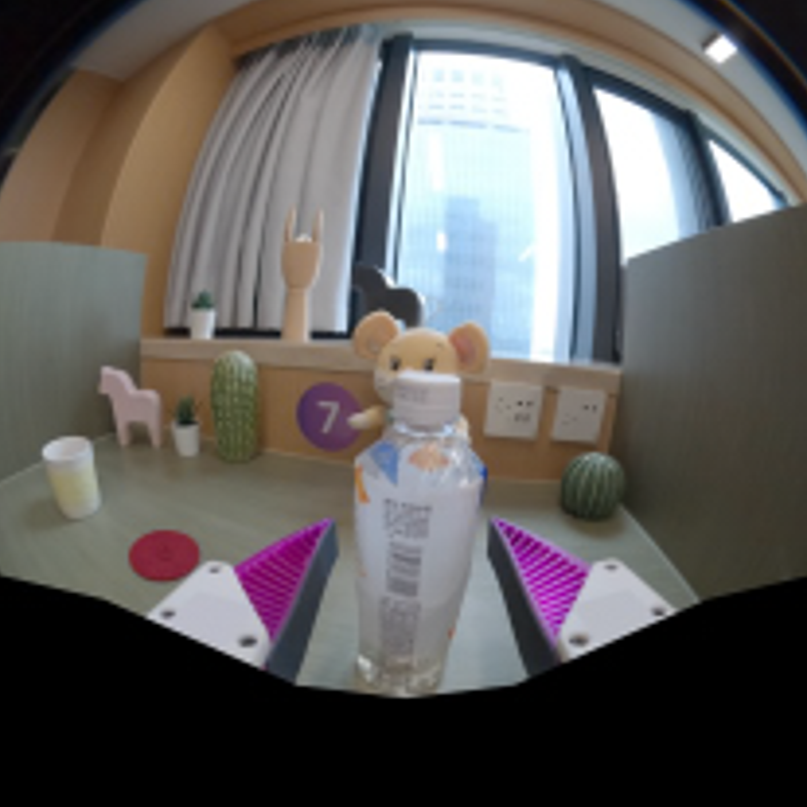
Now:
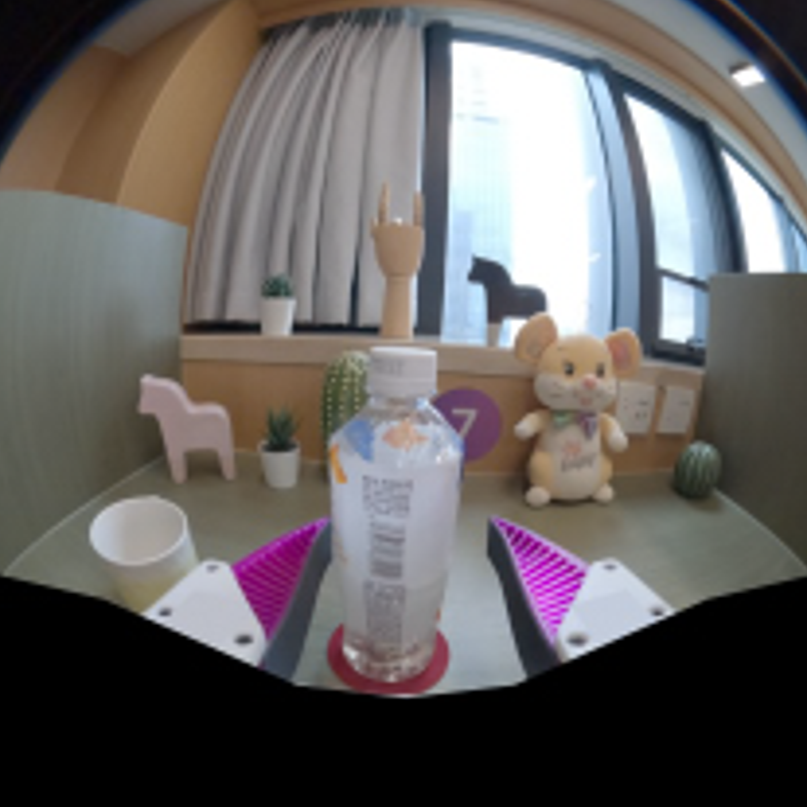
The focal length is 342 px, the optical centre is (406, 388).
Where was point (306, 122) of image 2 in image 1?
[257, 150]
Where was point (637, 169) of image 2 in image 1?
[601, 162]
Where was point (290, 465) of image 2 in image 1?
[192, 438]
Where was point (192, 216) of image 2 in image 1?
[171, 236]
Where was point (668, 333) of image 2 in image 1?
hidden
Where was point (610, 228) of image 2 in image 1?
[573, 227]
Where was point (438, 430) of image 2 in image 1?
moved
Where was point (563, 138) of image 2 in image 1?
[524, 138]
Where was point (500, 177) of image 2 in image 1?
[452, 183]
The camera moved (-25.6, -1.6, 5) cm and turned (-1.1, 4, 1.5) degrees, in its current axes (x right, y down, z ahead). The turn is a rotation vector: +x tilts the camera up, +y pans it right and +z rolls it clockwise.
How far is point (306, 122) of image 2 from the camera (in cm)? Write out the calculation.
Match in image 1: (257, 150)
Lens distortion: too large to triangulate
Depth by eye ≈ 67.0 cm
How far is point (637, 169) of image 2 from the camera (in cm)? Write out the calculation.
Match in image 1: (601, 162)
Lens distortion: too large to triangulate
Depth by eye ≈ 83.9 cm
